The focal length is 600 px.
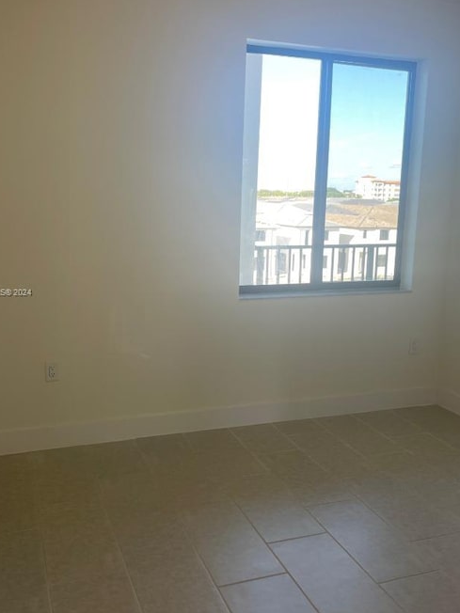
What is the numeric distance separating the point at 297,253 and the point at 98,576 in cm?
228

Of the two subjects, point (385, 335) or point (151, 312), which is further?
point (385, 335)

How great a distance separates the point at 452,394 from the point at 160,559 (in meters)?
2.58

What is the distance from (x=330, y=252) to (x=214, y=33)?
151 cm

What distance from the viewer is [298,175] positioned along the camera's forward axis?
3.75 meters

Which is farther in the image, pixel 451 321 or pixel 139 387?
pixel 451 321

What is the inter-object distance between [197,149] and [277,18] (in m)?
0.89

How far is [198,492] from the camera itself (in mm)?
2905

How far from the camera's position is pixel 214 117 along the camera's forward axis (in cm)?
336

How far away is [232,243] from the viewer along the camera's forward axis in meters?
3.54

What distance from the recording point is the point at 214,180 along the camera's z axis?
11.2 feet

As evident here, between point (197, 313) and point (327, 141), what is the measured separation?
137cm

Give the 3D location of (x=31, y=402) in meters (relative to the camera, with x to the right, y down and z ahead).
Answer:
(-1.08, 0.53, 3.26)

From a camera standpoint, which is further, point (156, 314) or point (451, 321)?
point (451, 321)

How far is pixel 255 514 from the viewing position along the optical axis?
107 inches

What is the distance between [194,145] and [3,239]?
115cm

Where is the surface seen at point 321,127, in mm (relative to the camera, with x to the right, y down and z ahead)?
(569, -1120, 3746)

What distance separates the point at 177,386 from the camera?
3.56m

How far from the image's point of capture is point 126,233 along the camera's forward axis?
3289 mm

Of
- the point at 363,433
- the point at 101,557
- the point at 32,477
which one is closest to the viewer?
the point at 101,557

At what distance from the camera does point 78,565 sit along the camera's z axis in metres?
2.31

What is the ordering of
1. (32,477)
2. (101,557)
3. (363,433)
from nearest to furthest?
(101,557) → (32,477) → (363,433)

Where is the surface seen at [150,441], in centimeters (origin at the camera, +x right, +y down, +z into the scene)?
(-46, 78, 347)
